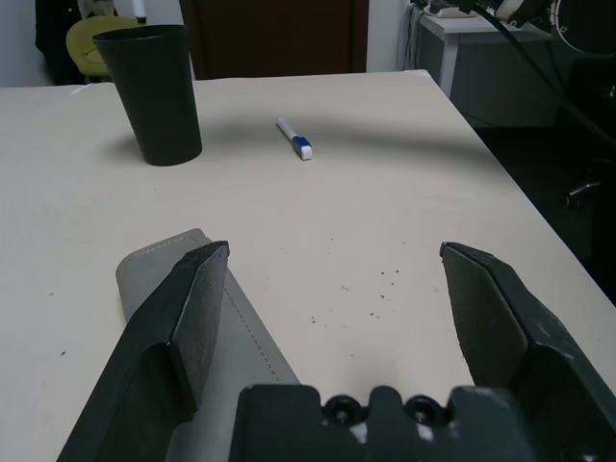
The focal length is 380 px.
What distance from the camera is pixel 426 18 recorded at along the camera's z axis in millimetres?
1502

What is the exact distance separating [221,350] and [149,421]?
10.5 cm

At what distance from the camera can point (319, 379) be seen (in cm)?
18.5

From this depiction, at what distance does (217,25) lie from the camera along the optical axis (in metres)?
1.697

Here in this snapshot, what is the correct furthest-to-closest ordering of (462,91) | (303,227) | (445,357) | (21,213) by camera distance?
(462,91)
(21,213)
(303,227)
(445,357)

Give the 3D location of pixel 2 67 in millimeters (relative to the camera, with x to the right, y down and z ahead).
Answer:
(-1404, -755, 1732)

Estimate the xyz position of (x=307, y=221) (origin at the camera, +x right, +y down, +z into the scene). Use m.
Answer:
(0.000, -0.008, 0.301)

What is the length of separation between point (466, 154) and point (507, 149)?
2105 mm

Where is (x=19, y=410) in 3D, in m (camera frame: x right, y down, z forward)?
(-0.138, 0.086, 0.180)

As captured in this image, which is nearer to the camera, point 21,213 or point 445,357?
point 445,357

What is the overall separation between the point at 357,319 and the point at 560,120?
2441 millimetres

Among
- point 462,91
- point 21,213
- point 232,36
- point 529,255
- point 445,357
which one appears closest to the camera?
point 445,357

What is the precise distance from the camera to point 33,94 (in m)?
0.691

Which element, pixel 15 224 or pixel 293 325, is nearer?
pixel 293 325

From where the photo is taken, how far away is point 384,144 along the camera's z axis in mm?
416

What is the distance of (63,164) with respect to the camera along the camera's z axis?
427 millimetres

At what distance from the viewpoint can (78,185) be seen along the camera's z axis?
37.9 centimetres

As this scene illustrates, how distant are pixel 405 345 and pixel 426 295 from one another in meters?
0.041

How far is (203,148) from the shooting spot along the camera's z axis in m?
0.439

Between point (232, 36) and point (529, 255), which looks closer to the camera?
point (529, 255)

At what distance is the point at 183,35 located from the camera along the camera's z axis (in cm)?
36.6

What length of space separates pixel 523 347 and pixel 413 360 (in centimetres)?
12.0

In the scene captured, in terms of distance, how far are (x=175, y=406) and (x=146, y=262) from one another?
0.598 ft
